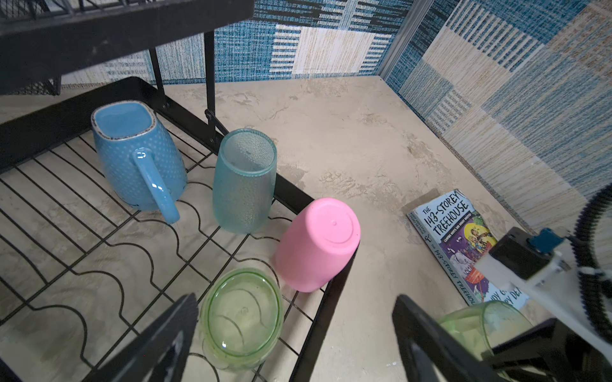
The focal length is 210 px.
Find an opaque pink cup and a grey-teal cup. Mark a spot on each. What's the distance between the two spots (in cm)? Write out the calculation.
Opaque pink cup: pixel (318, 245), depth ≈ 19.7 cm
Grey-teal cup: pixel (244, 182), depth ≈ 20.8 cm
Gap across the image ≈ 8.9 cm
Depth gap = 20.8 - 19.7 = 1.1 cm
Distance = √(gap across the image² + depth gap²) = √(8.9² + 1.1²) = 9.0 cm
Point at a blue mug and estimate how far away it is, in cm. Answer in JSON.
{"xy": [136, 155], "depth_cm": 20.5}
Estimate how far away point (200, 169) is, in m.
0.33
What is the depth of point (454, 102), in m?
0.59
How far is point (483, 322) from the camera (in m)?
0.24
